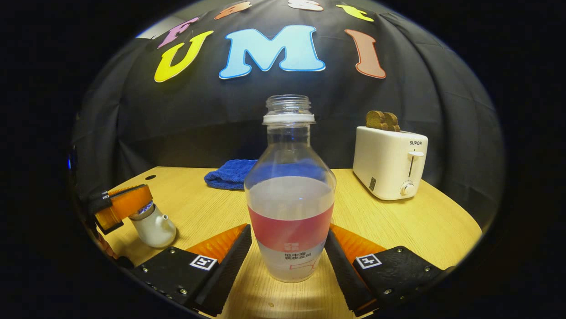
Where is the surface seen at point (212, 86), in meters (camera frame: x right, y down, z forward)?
(-0.247, -0.288, 0.403)

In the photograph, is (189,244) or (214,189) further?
(214,189)

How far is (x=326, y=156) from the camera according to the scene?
472 mm

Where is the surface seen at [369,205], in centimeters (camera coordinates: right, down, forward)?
(18.0, 10.7, 24.8)

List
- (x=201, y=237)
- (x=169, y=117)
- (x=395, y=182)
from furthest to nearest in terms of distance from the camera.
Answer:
(x=169, y=117), (x=395, y=182), (x=201, y=237)

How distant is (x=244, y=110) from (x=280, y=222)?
0.43 meters

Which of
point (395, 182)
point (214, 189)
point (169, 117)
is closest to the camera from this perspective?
point (395, 182)

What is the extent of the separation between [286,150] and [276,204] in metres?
0.04

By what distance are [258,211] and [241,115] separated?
1.382ft

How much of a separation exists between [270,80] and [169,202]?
19.38 inches

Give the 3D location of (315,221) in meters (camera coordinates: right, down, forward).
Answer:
(0.020, 0.044, 0.083)

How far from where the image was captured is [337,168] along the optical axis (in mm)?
481

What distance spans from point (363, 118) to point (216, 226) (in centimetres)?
53.4

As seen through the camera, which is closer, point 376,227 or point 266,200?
point 266,200

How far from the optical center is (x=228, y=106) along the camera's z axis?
16.83 inches

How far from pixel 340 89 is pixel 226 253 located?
0.52 m

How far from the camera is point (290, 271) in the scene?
0.315 ft

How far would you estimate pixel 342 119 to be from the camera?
43.1 cm

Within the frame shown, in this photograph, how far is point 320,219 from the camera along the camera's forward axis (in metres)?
0.09

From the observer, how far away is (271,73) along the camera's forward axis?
0.39m

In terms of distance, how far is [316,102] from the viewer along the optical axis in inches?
16.46

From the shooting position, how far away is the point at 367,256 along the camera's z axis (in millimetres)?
61
